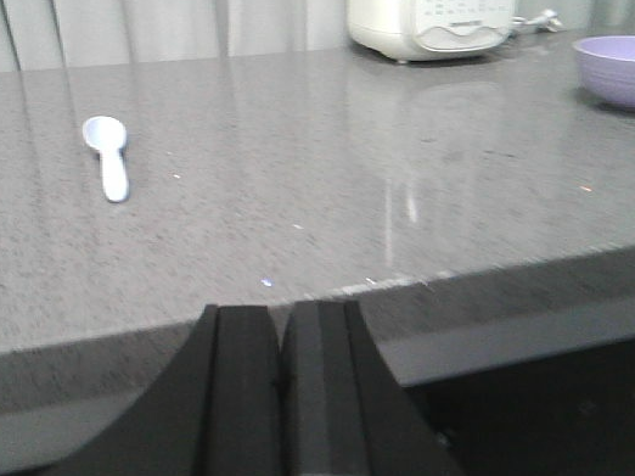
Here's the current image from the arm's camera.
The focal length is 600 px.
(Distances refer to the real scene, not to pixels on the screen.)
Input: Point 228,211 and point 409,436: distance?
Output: Around 35.7 cm
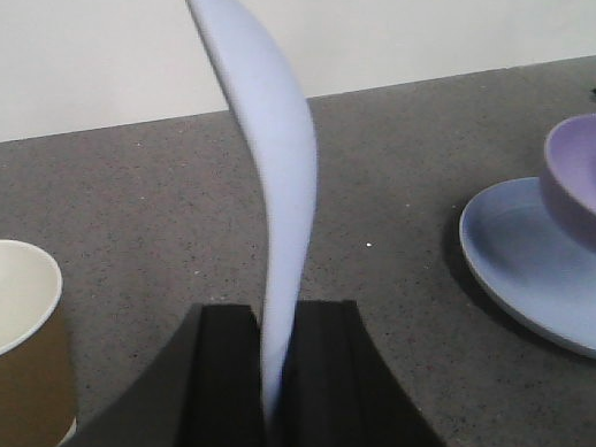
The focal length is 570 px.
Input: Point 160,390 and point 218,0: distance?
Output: Around 6.8 cm
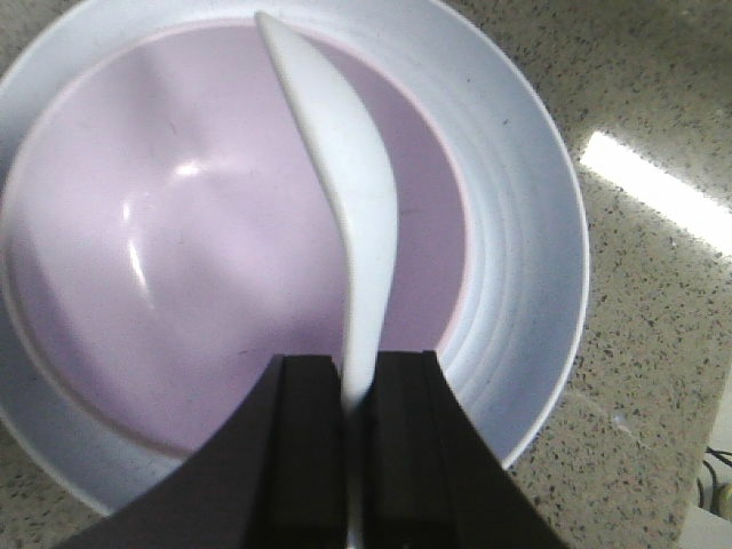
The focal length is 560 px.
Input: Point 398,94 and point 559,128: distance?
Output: Around 12.3 cm
